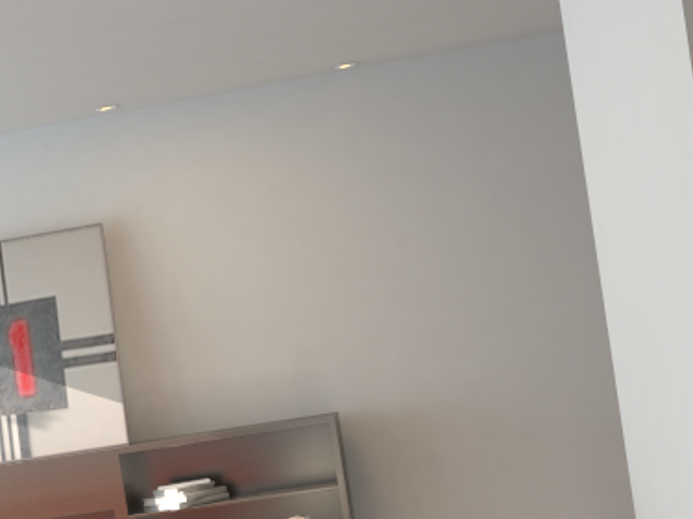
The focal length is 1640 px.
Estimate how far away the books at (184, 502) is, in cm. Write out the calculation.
Edge pixels: (143, 507), (226, 494)
Actual size ≈ 48.3 cm
Size in the image = √((226 - 143)² + (507 - 494)²) = 84 px
Distance = focal length · actual size / size in the image = 1640 · 48.3 / 84 = 943.0 cm
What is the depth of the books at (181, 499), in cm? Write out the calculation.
Edge pixels: (143, 499), (229, 497)
Actual size ≈ 49.5 cm
Size in the image = √((229 - 143)² + (499 - 497)²) = 86 px
Distance = focal length · actual size / size in the image = 1640 · 49.5 / 86 = 944.0 cm
